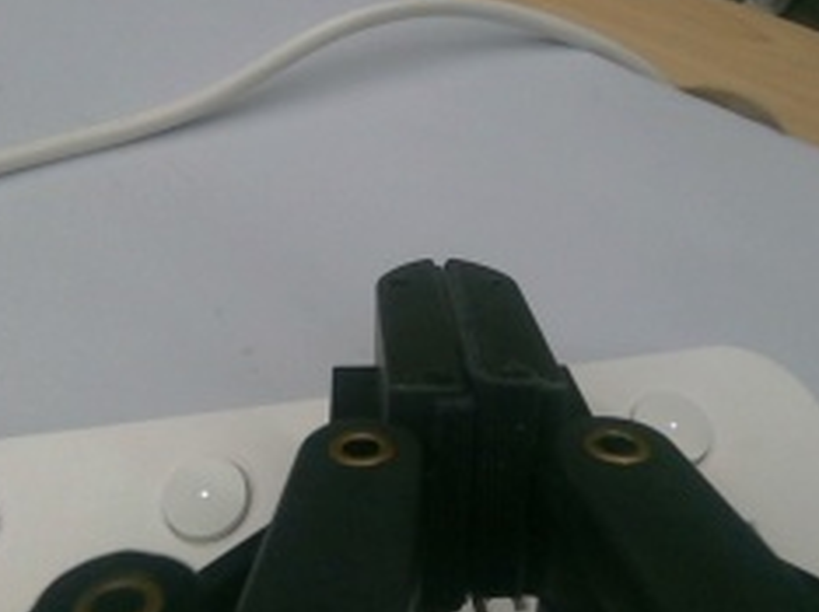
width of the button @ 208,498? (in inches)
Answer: 0.6 in
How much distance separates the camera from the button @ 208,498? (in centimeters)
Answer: 12.8 cm
